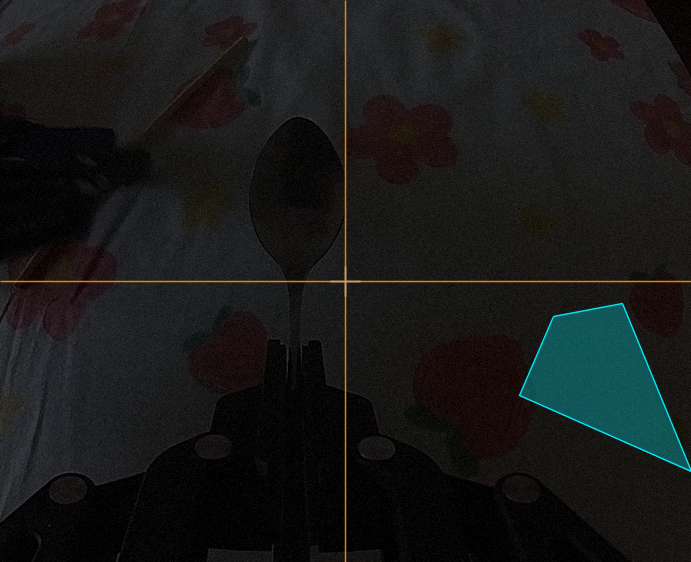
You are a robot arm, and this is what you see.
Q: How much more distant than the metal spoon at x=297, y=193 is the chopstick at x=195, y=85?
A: 10.1 centimeters
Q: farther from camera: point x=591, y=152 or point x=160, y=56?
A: Point x=160, y=56
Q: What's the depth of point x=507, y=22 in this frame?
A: 25.5 centimeters
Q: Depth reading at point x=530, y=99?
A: 22.6 centimeters
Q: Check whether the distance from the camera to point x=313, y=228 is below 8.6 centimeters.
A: Nope
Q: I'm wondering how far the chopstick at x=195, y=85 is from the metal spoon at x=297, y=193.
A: 14.8 centimeters
